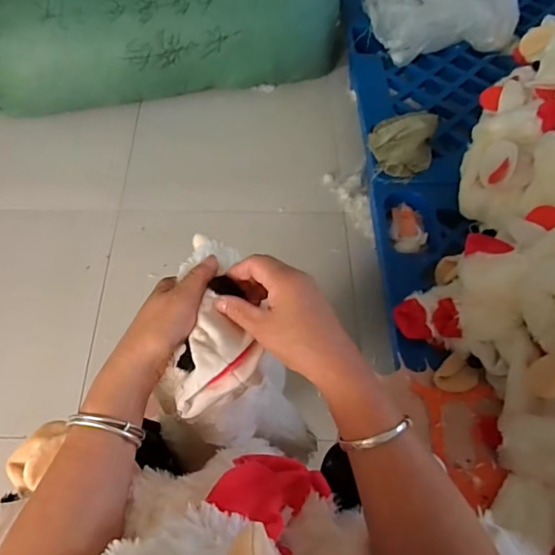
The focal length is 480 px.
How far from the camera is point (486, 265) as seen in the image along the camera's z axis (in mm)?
889

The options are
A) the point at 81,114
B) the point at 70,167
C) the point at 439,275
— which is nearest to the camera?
the point at 439,275

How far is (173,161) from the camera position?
53.76 inches

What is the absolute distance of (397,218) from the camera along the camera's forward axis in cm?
117.4

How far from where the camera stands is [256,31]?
1.367 m

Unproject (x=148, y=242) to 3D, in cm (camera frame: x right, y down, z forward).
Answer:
(-32.5, -8.7, 120.7)

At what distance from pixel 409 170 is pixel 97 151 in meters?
0.855

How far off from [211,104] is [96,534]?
137.8 cm

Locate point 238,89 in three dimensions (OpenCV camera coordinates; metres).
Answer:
(-0.127, -0.601, 1.567)

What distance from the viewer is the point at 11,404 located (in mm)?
1000

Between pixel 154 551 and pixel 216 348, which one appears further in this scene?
pixel 216 348

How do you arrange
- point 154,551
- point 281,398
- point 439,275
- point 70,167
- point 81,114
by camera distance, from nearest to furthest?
1. point 154,551
2. point 281,398
3. point 439,275
4. point 70,167
5. point 81,114

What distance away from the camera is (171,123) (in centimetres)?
145.2

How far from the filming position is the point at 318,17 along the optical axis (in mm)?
1421

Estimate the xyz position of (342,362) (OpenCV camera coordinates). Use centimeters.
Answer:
(5.2, 6.9, 39.3)

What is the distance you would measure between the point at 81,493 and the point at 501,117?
1161 millimetres

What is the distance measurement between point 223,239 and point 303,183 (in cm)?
28.4

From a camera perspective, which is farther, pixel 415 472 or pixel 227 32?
pixel 227 32

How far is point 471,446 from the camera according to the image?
0.822m

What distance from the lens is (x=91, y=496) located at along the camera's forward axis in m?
0.360

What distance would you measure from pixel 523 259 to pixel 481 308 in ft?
0.352

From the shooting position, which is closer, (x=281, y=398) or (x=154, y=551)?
(x=154, y=551)

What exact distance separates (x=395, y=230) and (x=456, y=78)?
1.943 ft
